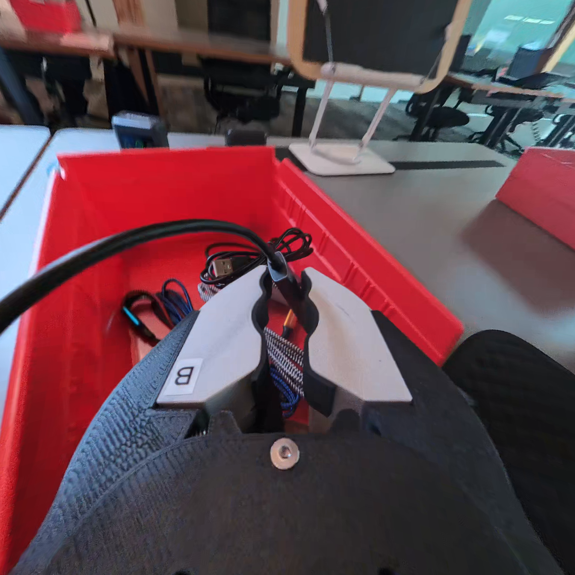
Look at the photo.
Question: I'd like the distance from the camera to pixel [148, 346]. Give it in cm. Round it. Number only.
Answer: 21

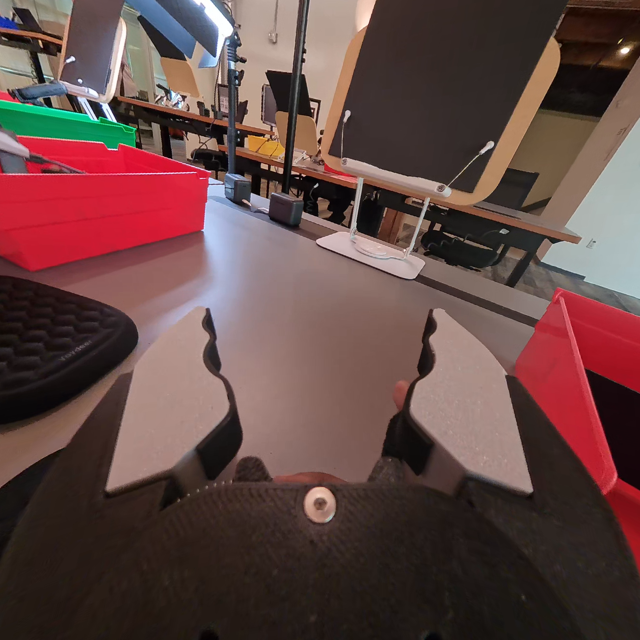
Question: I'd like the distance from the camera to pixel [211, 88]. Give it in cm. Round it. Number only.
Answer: 483

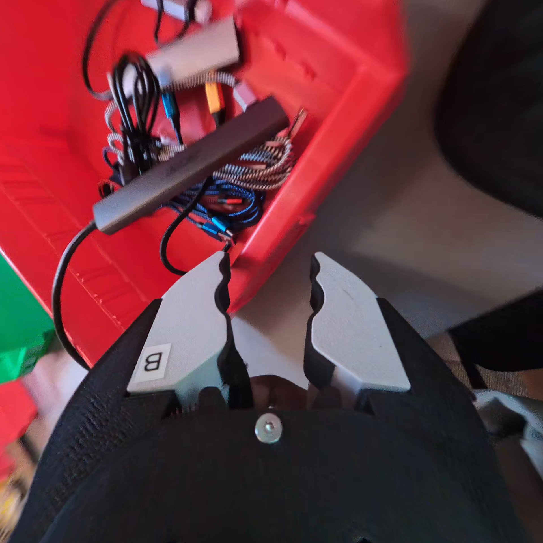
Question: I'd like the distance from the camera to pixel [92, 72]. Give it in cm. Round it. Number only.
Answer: 21

